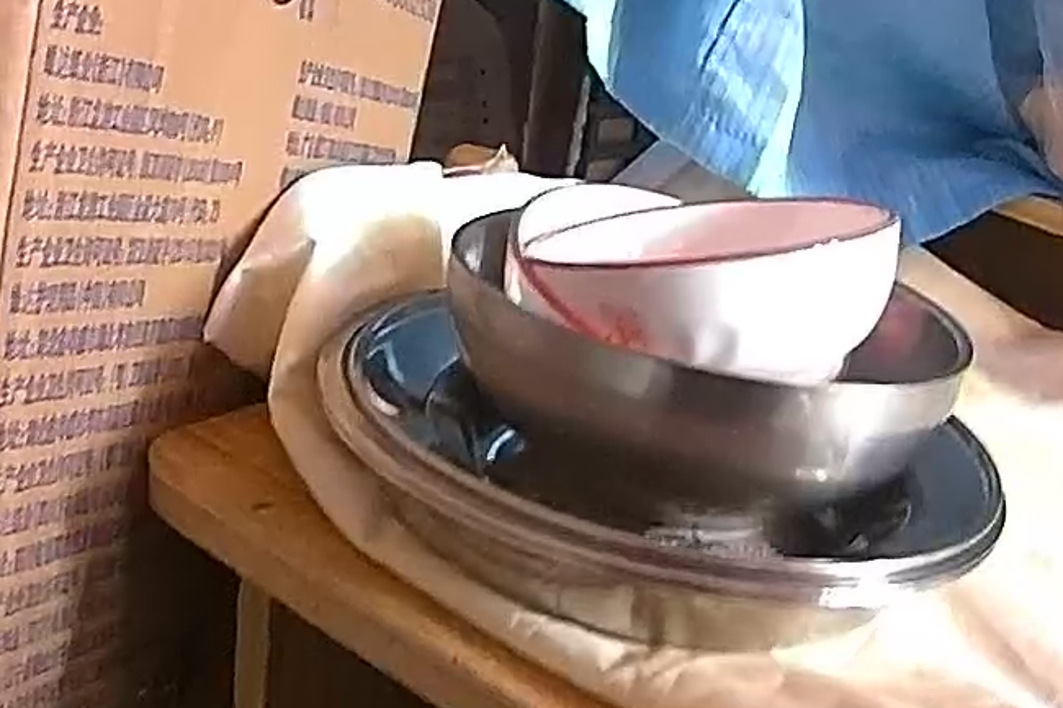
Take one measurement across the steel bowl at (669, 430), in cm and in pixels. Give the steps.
True span ≈ 10.7 cm
Opposite edges: (457, 331), (944, 422)
Span in pixels = √((944 - 457)² + (422 - 331)²) = 495 px
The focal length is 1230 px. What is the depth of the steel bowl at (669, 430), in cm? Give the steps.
Depth = focal length × true span / span in pixels = 1230 × 10.7 / 495 = 26.6 cm
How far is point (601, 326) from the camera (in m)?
0.260
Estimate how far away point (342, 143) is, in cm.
35.2
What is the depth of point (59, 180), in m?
0.244
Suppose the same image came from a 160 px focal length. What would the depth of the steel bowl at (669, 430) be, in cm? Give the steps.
Depth = focal length × true span / span in pixels = 160 × 10.7 / 495 = 3.5 cm
